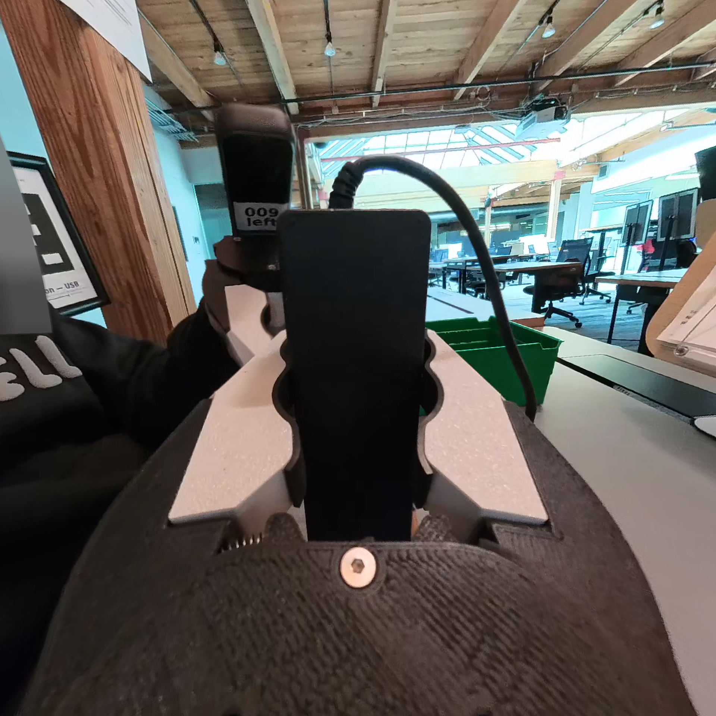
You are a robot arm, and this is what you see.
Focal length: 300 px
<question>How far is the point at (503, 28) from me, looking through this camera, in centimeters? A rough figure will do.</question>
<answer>318</answer>
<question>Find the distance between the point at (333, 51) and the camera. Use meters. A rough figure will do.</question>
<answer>3.35</answer>
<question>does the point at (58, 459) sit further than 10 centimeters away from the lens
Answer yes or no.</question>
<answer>yes</answer>
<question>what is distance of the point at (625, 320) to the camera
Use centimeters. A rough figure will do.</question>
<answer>368</answer>
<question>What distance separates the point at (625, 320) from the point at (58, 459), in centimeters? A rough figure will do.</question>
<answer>496</answer>
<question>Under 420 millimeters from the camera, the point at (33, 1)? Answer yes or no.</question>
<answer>no</answer>
